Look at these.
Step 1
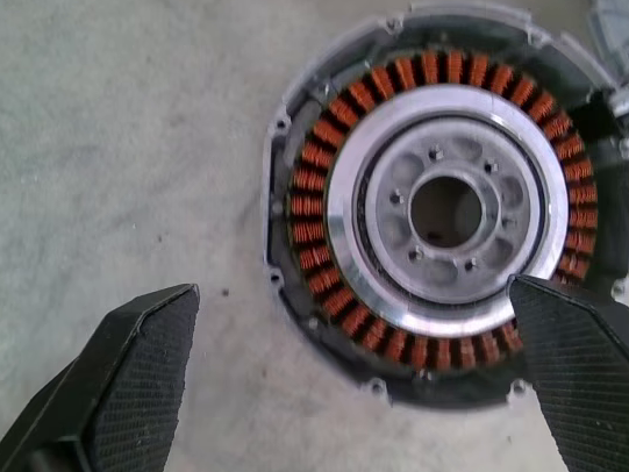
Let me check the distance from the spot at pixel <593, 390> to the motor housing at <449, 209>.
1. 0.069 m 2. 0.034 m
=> 1.
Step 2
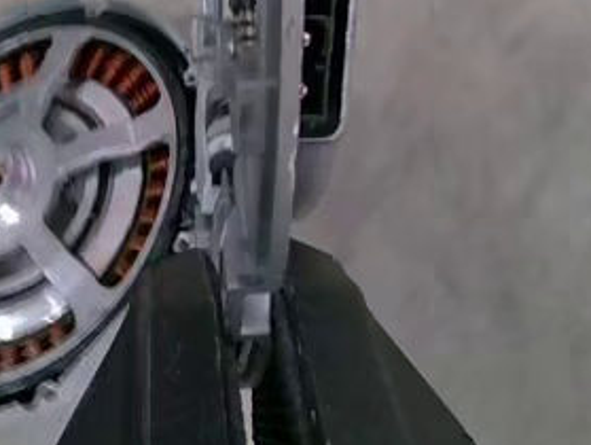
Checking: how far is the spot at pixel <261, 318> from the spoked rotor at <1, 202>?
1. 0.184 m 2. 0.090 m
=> 2.
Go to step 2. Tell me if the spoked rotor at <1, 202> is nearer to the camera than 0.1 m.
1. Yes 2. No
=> 2.
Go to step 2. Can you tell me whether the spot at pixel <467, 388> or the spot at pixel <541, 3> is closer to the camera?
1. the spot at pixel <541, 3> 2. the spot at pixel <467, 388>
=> 2.
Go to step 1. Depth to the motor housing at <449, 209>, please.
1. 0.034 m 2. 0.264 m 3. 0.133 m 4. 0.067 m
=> 3.
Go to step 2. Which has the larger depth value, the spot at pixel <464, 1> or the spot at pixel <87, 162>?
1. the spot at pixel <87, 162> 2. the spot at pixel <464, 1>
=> 2.
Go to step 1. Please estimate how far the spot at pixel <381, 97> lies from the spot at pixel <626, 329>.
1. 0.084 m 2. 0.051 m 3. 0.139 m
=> 1.
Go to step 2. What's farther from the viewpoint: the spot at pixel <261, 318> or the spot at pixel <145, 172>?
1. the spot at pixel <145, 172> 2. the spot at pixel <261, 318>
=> 1.
